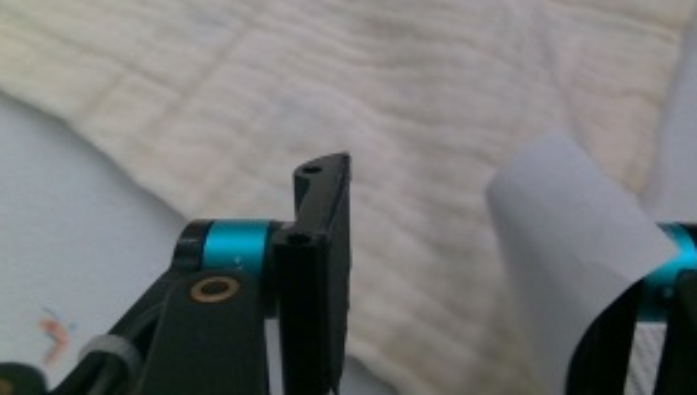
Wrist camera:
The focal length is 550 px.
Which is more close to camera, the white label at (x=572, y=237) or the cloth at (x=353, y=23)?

The white label.

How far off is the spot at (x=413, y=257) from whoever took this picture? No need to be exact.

Approx. 139 mm.

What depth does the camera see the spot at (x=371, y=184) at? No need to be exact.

Approx. 150 mm.

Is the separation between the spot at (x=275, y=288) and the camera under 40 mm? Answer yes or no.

No.

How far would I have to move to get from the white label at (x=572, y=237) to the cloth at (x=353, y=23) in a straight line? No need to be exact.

Approx. 123 mm.

